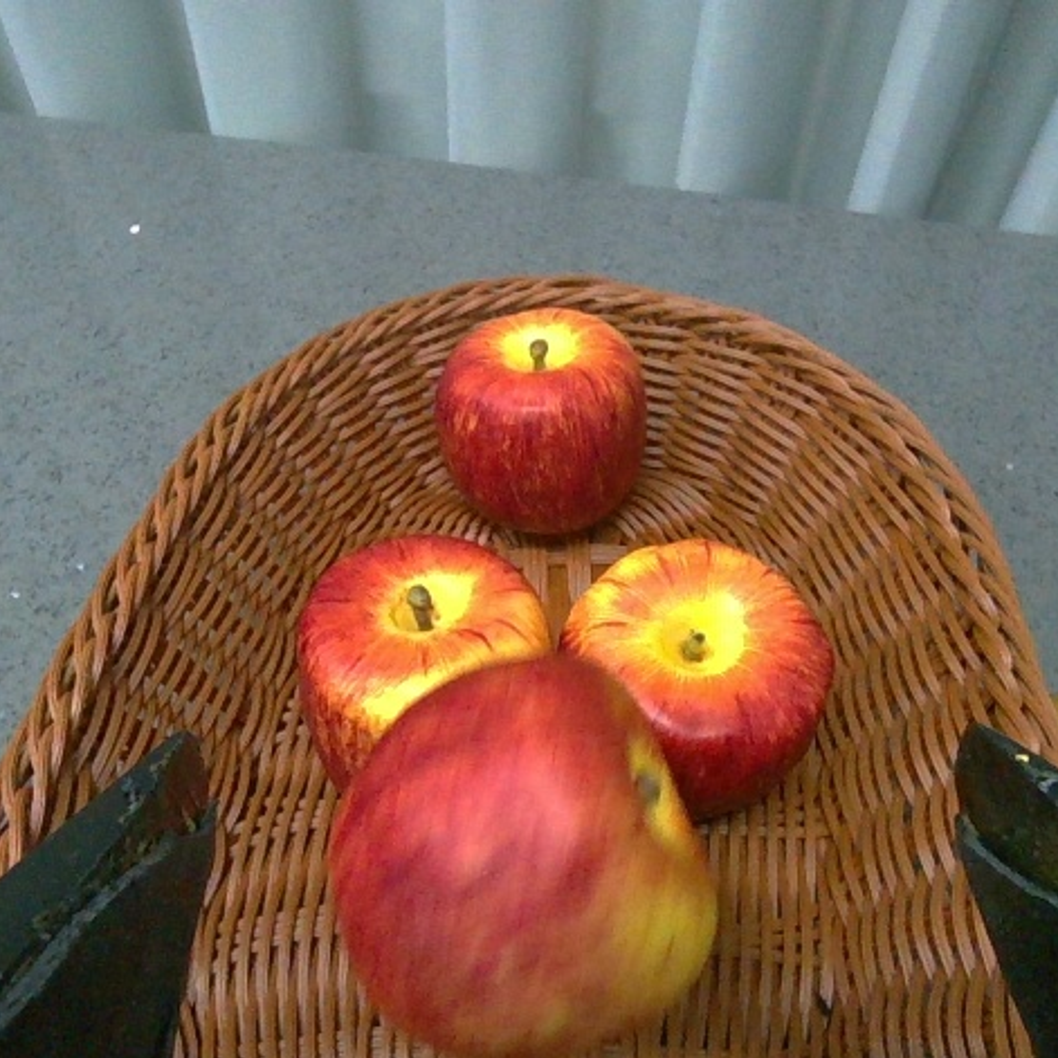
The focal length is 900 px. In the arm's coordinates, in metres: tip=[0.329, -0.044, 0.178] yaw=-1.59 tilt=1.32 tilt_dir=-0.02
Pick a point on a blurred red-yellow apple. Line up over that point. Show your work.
Blurred red-yellow apple: pixel (517, 863)
Where the gripper would land: (538, 913)
Gap right in the picture ≈ -0.003 m
Gap up in the picture ≈ 0.006 m
Picture right, in the arm's axes = (cos(yaw), sin(yaw)) = (cos(-1.59), sin(-1.59)) = (-0.019, -1.000)
Picture up, in the arm's axes = (-sin(yaw), cos(yaw)) = (1.000, -0.019)
Move = gap right × picture right + gap up × picture up = -0.003 × (-0.019, -1.000) + 0.006 × (1.000, -0.019) = (0.006, 0.003) m
Target = tip + move = (0.329, -0.044) + (0.006, 0.003) = (0.335, -0.041) m
Distance to move = √(0.006² + 0.003²) = 0.007 m
Already lined up (within 0.02 m)? 0.007 < 0.02, so yes
